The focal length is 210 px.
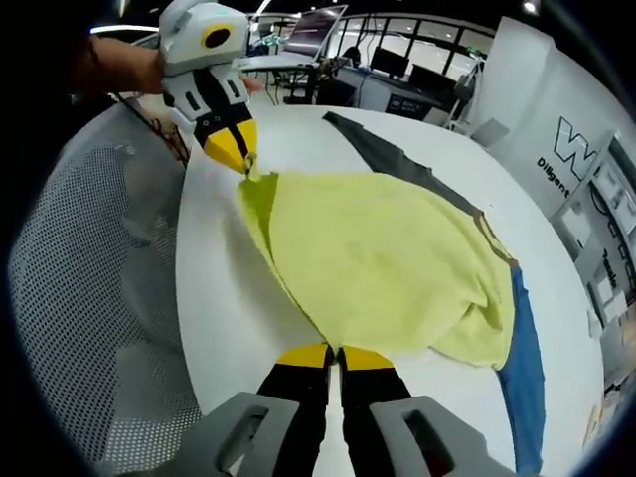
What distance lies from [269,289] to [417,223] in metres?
0.199

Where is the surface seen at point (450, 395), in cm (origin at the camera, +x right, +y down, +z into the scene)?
(11.9, 14.5, 14.4)

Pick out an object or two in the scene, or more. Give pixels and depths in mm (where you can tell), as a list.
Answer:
- blue strip [525,368]
- garment [388,263]: 214 mm
- grey strip [397,164]: 355 mm
- white mesh chair [89,298]

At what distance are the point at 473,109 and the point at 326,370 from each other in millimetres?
2696

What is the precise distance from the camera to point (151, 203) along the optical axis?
177 mm

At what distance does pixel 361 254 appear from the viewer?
0.710 ft

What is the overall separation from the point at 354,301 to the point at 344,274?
0.092ft

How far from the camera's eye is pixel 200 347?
5.35 inches

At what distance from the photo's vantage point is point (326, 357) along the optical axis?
3.56 inches

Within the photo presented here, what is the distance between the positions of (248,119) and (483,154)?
0.989 metres

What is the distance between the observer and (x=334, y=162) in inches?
12.85

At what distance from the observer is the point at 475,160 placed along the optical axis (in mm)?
578

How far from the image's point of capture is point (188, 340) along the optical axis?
13.6cm

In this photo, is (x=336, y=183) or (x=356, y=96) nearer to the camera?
(x=336, y=183)

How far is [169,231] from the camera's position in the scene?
0.632 ft

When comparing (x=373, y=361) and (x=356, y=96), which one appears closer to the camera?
(x=373, y=361)

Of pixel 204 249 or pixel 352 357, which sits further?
pixel 204 249

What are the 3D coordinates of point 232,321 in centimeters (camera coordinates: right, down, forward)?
(-8.3, 6.2, 15.7)
